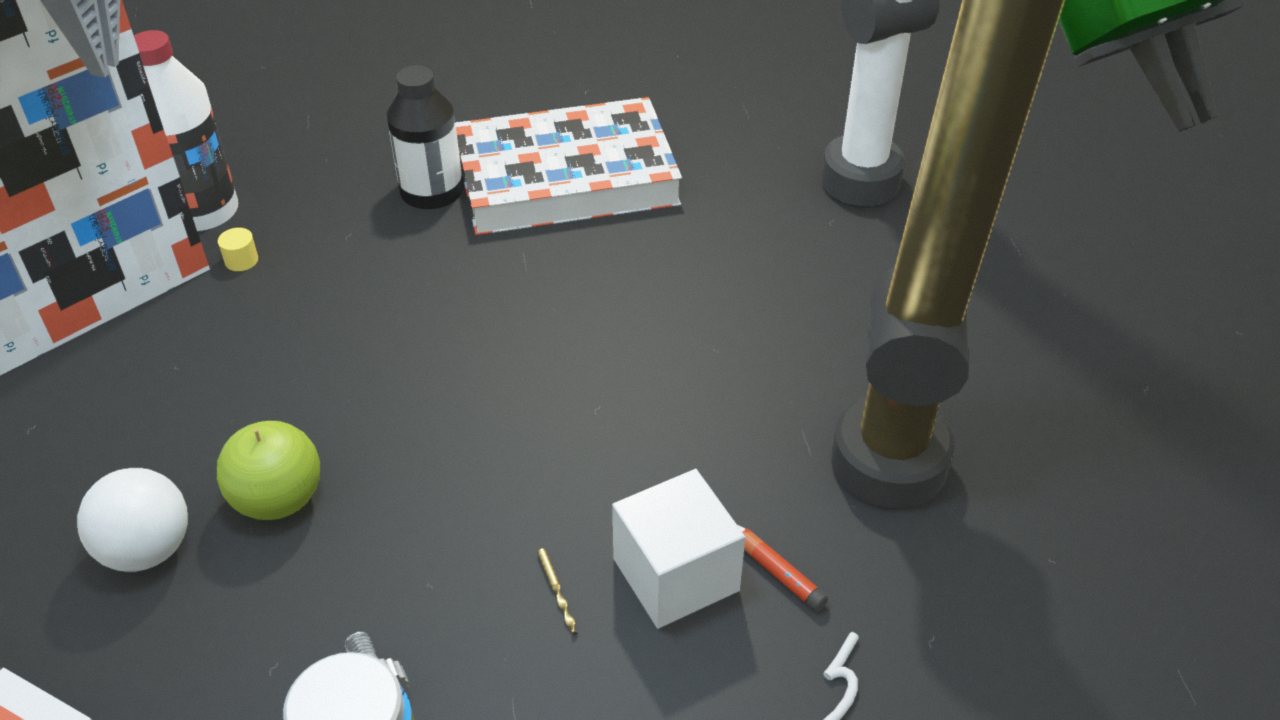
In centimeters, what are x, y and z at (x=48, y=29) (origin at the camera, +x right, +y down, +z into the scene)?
(-39.3, -22.0, 83.7)

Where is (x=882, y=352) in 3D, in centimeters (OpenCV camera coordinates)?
(14.8, -0.5, 77.2)

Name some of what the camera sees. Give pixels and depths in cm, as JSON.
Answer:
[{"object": "block", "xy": [677, 547], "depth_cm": 77.3}]

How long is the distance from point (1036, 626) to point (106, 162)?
0.725 metres

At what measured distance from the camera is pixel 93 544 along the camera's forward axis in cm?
79.3

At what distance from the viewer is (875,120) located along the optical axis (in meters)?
1.045

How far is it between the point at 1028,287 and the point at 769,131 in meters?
0.290

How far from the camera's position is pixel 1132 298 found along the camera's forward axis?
1.018 metres

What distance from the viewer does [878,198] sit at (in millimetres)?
1088

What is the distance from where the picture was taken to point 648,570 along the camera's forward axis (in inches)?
30.51

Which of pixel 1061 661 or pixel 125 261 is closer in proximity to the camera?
pixel 1061 661

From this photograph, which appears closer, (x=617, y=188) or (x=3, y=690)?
(x=3, y=690)

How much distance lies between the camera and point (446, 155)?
1064 mm

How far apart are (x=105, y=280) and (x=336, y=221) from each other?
19.6 cm

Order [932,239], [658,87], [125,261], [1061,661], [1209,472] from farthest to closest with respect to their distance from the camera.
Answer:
[658,87]
[125,261]
[1209,472]
[1061,661]
[932,239]

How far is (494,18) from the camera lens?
4.303ft

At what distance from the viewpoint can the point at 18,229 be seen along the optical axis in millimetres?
900

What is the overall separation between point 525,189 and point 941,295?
1.431 feet
